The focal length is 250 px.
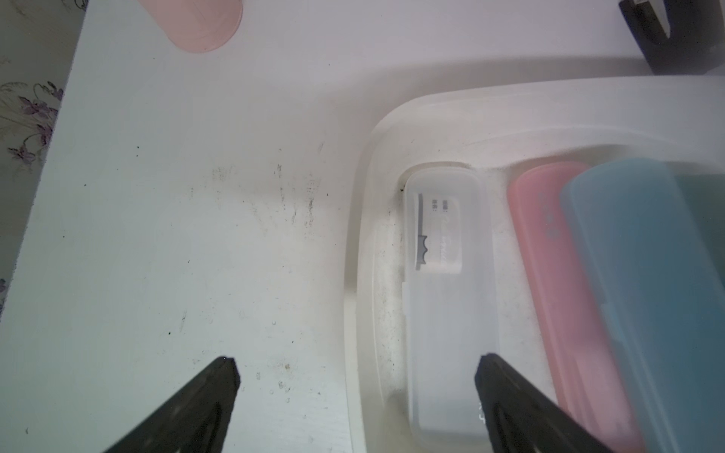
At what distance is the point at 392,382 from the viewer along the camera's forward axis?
0.223 metres

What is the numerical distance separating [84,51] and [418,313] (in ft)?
1.521

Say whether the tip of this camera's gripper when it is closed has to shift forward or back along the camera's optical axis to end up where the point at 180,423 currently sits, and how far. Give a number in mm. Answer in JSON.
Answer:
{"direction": "back", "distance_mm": 28}

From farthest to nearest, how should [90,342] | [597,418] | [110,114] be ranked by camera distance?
[110,114] > [90,342] > [597,418]

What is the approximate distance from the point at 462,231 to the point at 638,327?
0.434ft

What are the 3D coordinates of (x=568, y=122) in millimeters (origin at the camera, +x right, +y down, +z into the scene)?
(163, -73, 197)

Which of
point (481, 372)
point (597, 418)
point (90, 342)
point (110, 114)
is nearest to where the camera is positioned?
point (481, 372)

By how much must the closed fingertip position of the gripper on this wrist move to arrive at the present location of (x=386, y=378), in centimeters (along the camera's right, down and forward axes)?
(2.4, 7.8, 12.9)

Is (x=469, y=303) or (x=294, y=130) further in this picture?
(x=294, y=130)

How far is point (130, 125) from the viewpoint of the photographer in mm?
278

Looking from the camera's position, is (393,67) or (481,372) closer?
(481,372)

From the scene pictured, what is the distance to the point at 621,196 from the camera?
19.6 centimetres

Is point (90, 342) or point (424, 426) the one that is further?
point (90, 342)

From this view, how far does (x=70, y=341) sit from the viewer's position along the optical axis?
244 millimetres

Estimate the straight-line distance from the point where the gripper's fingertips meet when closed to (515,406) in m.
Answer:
0.050

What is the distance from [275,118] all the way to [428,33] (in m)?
0.185

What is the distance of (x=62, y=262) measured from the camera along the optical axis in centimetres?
25.7

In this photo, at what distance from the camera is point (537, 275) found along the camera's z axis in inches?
8.53

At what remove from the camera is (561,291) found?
0.209 meters

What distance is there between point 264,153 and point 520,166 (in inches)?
10.03

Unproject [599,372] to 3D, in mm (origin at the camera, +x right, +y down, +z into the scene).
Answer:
(185, 107, 195)

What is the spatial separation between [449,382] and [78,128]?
0.453 m

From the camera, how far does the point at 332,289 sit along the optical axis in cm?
23.9

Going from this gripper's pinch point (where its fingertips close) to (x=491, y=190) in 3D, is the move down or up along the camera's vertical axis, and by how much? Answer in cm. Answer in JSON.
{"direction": "up", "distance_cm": 8.0}

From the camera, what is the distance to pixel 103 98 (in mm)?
285

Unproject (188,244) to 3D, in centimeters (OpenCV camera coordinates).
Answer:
(-17.0, 2.0, 25.3)

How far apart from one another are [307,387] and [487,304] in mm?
173
